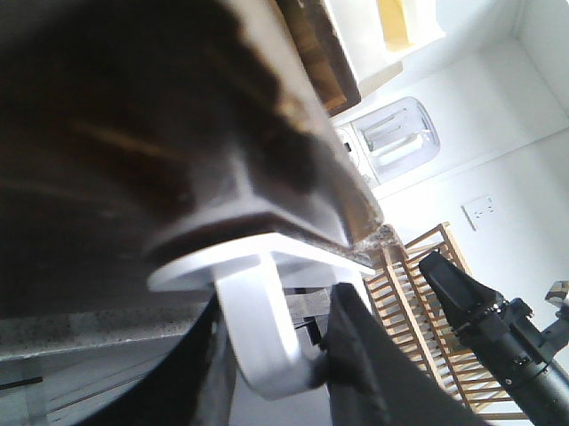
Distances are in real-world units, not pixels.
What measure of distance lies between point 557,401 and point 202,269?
45.4 centimetres

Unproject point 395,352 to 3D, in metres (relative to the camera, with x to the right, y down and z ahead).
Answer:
(0.021, 0.030, 0.083)

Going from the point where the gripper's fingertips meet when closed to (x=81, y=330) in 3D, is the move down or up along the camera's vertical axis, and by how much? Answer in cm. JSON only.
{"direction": "down", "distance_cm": 4.6}

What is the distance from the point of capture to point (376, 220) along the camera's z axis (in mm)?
147

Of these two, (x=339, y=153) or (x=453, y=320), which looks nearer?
(x=339, y=153)

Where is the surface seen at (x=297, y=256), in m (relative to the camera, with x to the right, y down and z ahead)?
(0.003, 0.014, 0.100)

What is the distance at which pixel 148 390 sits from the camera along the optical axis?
6.8cm

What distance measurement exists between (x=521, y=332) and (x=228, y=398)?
417mm

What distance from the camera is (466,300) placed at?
0.43 meters

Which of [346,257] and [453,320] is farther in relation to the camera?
[453,320]

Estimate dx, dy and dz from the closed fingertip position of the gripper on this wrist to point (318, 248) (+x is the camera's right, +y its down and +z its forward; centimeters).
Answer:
(1.0, -1.8, 0.2)

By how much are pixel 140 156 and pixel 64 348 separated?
0.23 metres

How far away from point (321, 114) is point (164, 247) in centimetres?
4.4

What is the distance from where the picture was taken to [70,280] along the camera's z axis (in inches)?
3.82

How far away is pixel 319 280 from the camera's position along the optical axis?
0.15 metres

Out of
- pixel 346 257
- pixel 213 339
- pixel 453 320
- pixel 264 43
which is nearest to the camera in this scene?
pixel 264 43

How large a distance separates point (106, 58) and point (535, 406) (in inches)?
19.53

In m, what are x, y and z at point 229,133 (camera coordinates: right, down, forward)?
(-0.008, -0.009, 0.064)

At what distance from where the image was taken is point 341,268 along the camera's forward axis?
0.14 metres

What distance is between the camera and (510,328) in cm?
43.0

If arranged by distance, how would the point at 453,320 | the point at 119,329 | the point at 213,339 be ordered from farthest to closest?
the point at 453,320, the point at 119,329, the point at 213,339

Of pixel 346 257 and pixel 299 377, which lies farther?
pixel 346 257

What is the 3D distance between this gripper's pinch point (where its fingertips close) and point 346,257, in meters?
0.04

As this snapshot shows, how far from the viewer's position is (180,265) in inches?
3.35

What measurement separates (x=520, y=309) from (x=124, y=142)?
47.9cm

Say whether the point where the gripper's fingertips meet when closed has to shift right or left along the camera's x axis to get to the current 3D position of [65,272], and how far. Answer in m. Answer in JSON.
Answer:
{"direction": "left", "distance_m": 0.045}

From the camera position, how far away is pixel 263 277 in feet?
0.29
